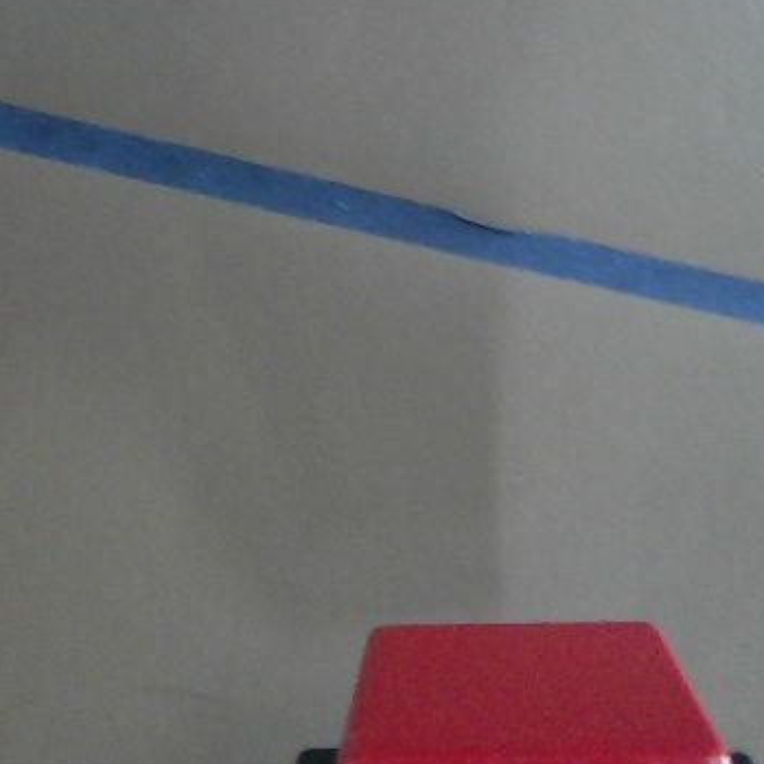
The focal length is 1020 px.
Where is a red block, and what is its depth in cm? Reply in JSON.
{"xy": [456, 699], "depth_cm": 14.5}
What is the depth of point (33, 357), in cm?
22.8
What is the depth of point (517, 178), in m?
0.240
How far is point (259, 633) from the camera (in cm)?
23.0
